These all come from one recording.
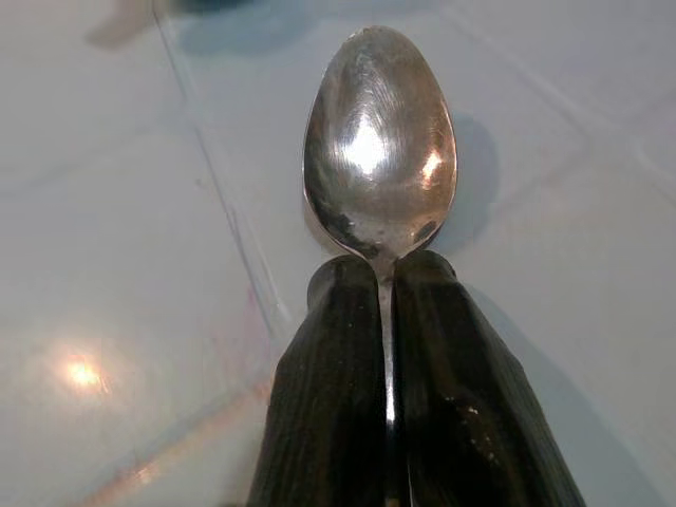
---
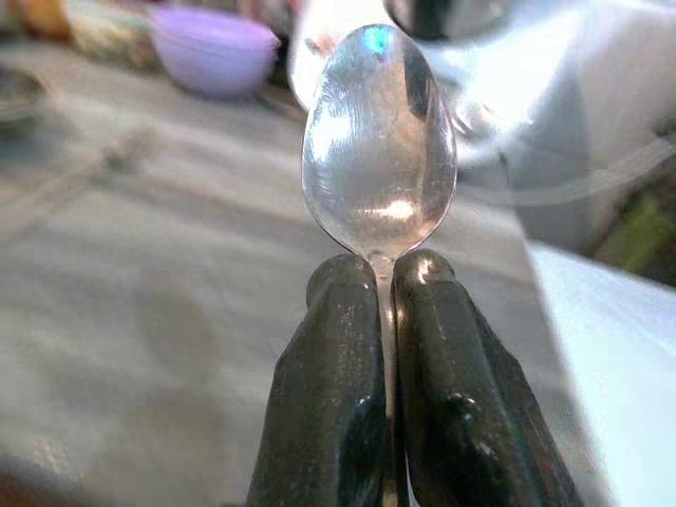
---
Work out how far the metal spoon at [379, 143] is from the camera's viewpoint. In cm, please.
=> About 12 centimeters.
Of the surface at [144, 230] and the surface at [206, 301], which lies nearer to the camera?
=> Closer: the surface at [206, 301]
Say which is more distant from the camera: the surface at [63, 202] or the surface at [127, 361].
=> It's the surface at [63, 202].
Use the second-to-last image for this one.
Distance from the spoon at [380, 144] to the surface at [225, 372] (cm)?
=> approx 7 centimeters
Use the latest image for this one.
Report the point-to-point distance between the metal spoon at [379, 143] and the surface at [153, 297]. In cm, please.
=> ~16 centimeters
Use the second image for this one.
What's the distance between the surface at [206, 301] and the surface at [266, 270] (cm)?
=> Roughly 5 centimeters in a straight line.
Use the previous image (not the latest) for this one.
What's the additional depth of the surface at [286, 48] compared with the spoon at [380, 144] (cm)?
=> About 7 centimeters.
